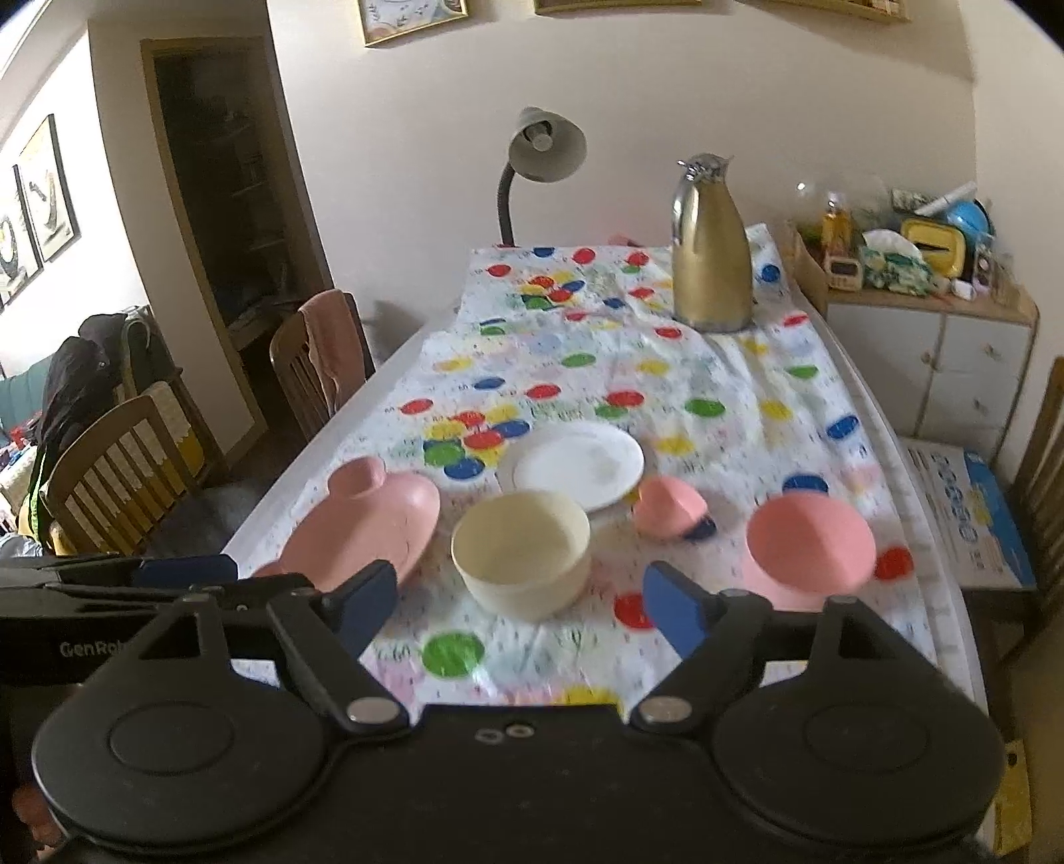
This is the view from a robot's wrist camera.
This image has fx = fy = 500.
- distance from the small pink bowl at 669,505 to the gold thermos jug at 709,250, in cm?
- Roughly 45.3 cm
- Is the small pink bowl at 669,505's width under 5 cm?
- No
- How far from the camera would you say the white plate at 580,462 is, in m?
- Roughly 0.540 m
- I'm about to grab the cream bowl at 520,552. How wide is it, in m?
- Roughly 0.112 m
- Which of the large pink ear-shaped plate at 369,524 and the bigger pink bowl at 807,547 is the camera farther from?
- The large pink ear-shaped plate
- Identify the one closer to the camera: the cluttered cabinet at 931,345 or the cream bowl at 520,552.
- The cream bowl
